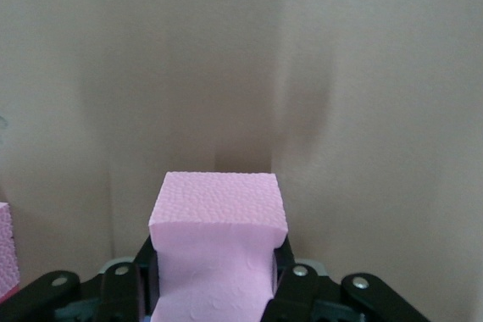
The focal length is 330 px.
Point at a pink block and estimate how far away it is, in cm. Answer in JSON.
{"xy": [217, 224], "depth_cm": 12.9}
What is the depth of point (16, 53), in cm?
19.5
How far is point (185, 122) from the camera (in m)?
0.195
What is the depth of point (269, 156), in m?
0.195
